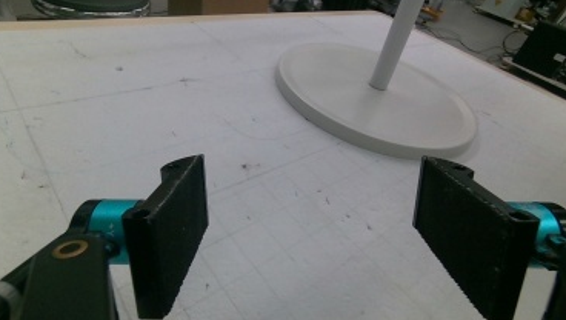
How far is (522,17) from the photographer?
11.428 ft

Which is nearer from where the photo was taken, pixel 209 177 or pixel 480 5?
pixel 209 177

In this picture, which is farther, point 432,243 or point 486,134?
point 486,134

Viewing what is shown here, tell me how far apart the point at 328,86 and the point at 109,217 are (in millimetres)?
276

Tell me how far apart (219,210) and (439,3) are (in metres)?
4.052

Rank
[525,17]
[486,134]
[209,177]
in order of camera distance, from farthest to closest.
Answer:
[525,17] > [486,134] > [209,177]

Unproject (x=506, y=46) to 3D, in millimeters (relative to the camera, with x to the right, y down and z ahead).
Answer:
(1979, -1000, 2958)

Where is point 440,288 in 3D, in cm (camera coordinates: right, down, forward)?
(8.8, 7.2, 18.6)

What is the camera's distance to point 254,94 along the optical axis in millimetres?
307

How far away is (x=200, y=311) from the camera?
5.82 inches

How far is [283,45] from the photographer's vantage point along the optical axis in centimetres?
41.7

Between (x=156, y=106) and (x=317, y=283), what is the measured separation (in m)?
0.180

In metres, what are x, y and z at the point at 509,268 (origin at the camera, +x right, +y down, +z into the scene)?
(0.048, 0.023, 0.071)

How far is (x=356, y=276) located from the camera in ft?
0.592

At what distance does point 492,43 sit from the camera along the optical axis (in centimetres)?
295.5

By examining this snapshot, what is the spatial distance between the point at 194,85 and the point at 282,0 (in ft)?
7.311

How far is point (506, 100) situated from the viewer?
44.0 centimetres

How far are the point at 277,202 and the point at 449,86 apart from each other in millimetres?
294

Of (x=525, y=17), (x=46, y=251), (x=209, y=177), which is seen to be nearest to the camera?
(x=46, y=251)

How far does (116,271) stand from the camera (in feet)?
0.492

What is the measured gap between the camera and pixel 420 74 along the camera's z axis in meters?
0.406

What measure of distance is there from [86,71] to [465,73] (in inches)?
19.22

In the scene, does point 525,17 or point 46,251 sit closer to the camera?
point 46,251
